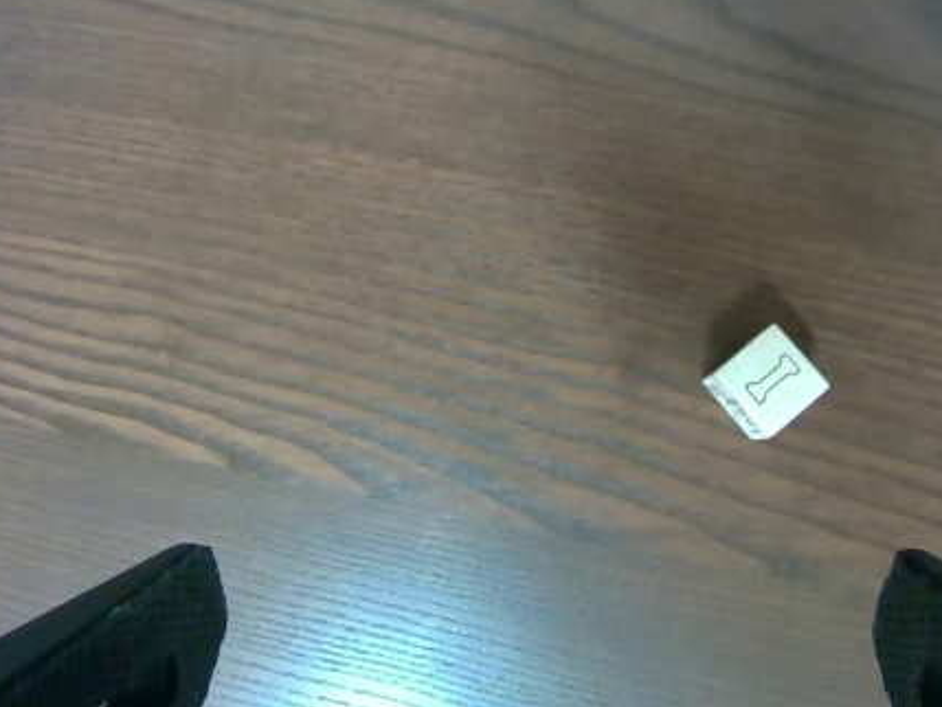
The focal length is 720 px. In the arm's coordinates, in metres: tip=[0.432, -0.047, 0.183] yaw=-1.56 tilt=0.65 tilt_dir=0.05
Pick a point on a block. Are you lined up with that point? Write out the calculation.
Block: pixel (765, 385)
Where the gripper would land if lowered straight down: (554, 508)
Gap right in the picture: about 0.076 m
Gap up in the picture: about 0.046 m
Picture right, in the arm's axes = (cos(yaw), sin(yaw)) = (cos(-1.56), sin(-1.56)) = (0.011, -1.000)
Picture up, in the arm's axes = (-sin(yaw), cos(yaw)) = (1.000, 0.011)
Move = gap right * picture right + gap up * picture up = 0.076 * (0.011, -1.000) + 0.046 * (1.000, 0.011) = (0.047, -0.075) m
Target = tip + move = (0.432, -0.047) + (0.047, -0.075) = (0.479, -0.122) m
Length of the move = sqrt(0.047^2 + (-0.075)^2) = 0.089 m
Lined up (within 0.02 m)? 0.089 >= 0.02, so no
